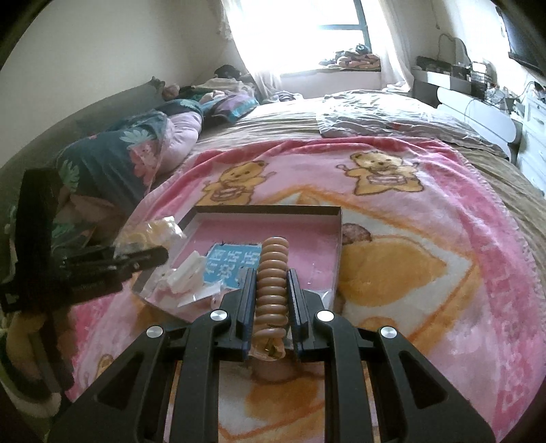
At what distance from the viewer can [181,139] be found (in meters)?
0.776

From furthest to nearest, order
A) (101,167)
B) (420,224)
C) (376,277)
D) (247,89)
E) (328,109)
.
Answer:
(247,89) > (328,109) > (101,167) > (420,224) > (376,277)

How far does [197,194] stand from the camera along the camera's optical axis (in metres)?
0.546

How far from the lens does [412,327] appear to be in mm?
183

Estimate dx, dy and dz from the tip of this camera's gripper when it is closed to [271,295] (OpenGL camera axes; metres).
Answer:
(-0.001, -0.001, 0.022)

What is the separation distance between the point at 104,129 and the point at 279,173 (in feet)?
4.806

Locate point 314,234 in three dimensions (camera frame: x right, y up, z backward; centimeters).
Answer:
(7.1, -1.7, -33.8)

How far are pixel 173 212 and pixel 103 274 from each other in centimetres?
42.7

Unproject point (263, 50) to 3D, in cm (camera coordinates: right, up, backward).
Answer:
(-8.9, 213.1, -190.9)

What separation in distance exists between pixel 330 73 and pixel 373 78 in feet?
1.842

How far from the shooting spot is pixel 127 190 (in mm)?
492

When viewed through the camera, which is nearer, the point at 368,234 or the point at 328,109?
the point at 368,234

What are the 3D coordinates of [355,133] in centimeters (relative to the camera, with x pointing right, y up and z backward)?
(28.1, 30.2, -61.0)

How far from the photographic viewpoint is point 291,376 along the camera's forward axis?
7.27 inches

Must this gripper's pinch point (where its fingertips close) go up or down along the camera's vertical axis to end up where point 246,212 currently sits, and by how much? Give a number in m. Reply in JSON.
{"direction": "up", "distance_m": 0.058}

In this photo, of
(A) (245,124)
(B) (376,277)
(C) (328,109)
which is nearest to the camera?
(B) (376,277)

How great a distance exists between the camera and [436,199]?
32.1 centimetres

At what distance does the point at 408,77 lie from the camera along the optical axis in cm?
157.2

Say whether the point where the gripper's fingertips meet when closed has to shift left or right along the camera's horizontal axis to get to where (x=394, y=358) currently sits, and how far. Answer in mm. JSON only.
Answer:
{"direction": "right", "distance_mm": 40}

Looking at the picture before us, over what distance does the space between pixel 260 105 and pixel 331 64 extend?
4.774 feet

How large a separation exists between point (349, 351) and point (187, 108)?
1219mm

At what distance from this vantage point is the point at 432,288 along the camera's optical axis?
20.8 cm

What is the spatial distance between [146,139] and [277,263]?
0.655m

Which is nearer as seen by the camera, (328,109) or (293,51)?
(328,109)

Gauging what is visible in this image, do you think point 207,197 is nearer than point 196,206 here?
No

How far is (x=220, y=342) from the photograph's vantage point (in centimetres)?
6.6

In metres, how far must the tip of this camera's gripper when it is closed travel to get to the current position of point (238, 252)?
0.221
